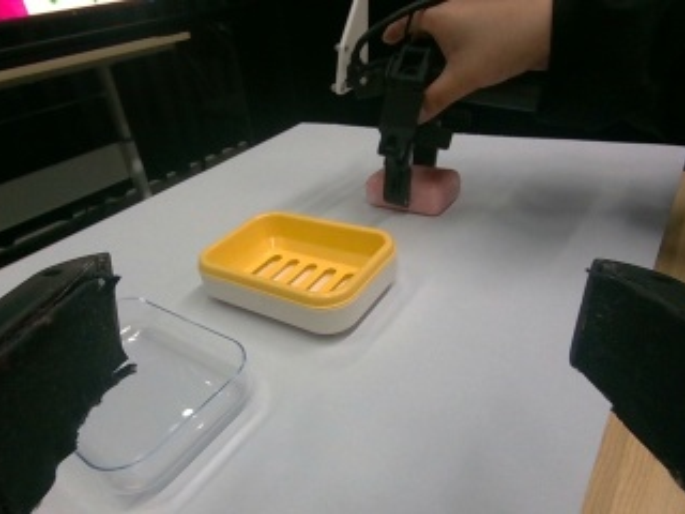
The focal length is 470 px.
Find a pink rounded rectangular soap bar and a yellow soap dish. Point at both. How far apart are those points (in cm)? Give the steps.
Pink rounded rectangular soap bar: pixel (435, 180), depth: about 41.9 cm
Yellow soap dish: pixel (302, 268), depth: about 35.9 cm
Offset in the image plane: about 14.3 cm
Depth offset = 41.9 - 35.9 = 6.0 cm
Straight-line distance = sqrt(offset in the image plane^2 + depth offset^2) = sqrt(14.3^2 + 6.0^2) = 15.5 cm
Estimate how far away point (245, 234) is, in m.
0.377
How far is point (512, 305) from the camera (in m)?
0.303
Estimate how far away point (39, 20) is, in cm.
156.4
